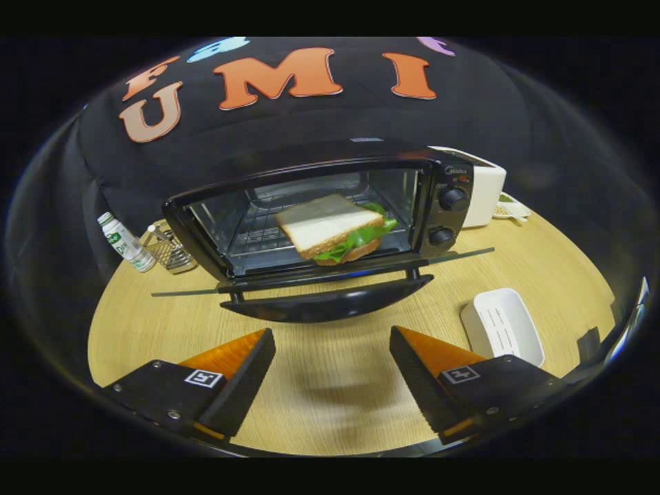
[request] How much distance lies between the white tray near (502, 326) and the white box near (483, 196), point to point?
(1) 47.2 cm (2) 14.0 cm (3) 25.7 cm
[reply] (3) 25.7 cm
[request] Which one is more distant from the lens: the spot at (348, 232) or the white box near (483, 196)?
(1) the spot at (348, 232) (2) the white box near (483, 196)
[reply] (2) the white box near (483, 196)
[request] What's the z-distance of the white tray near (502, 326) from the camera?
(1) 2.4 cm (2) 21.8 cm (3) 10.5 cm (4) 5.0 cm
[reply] (2) 21.8 cm
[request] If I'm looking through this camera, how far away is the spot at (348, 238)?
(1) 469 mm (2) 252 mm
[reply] (2) 252 mm
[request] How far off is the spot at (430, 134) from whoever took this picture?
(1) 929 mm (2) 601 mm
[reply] (2) 601 mm
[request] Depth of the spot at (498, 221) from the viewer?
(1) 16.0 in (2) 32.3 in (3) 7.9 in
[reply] (1) 16.0 in
